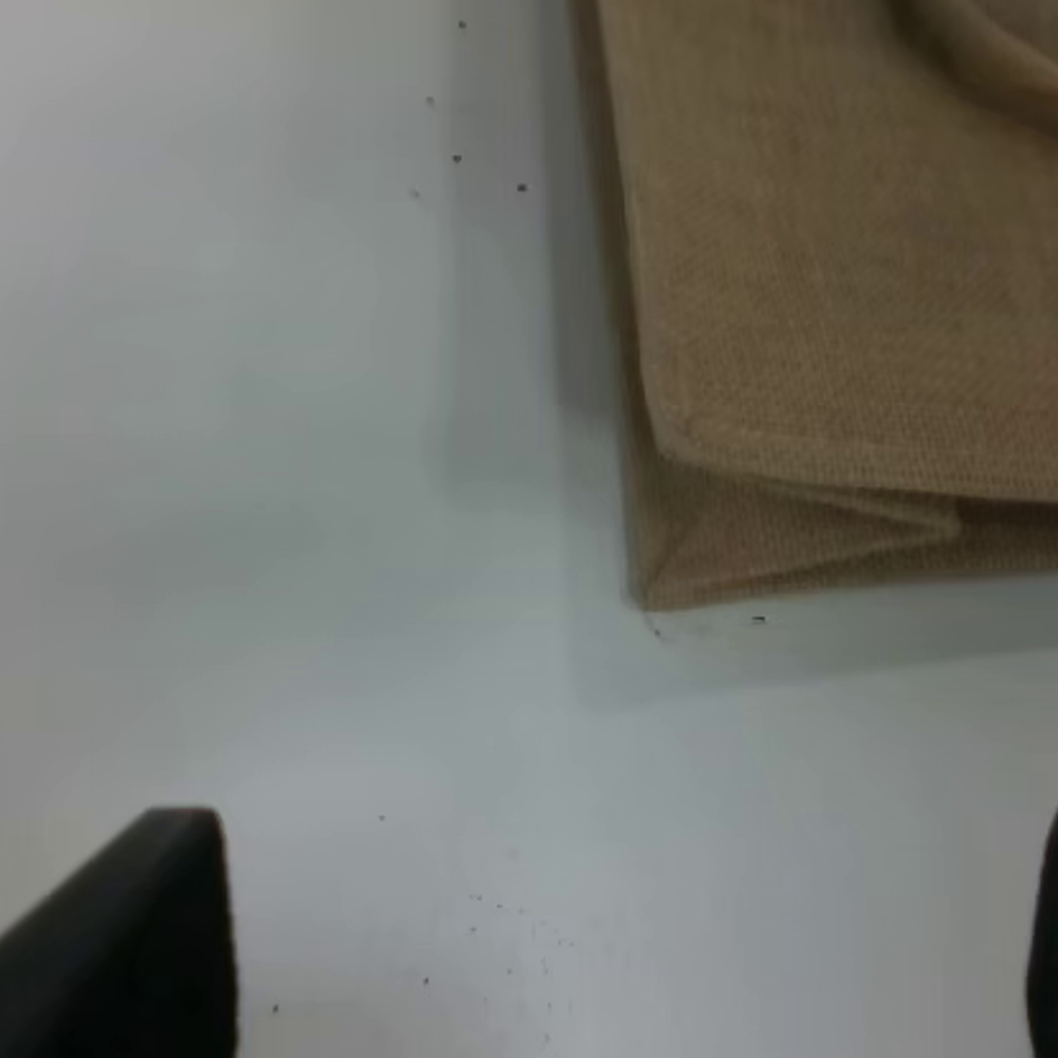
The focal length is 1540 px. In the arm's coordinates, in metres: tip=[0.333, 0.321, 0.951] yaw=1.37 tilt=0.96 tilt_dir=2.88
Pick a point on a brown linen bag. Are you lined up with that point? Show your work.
Brown linen bag: pixel (1000, 210)
Spot straight below the gripper: below the picture
Offset right in the picture ≈ 0.115 m
Offset up in the picture ≈ 0.234 m
Picture right, in the arm's axes = (cos(yaw), sin(yaw)) = (cos(1.37), sin(1.37)) = (0.199, 0.980)
Picture up, in the arm's axes = (-sin(yaw), cos(yaw)) = (-0.980, 0.199)
Move = offset right · picture right + offset up · picture up = 0.115 · (0.199, 0.980) + 0.234 · (-0.980, 0.199) = (-0.206, 0.159) m
New position = tip + move = (0.333, 0.321) + (-0.206, 0.159) = (0.127, 0.480) m
Distance to move = √((-0.206)² + 0.159²) = 0.260 m
Lined up (within 0.02 m)? 0.260 ≥ 0.02, so no
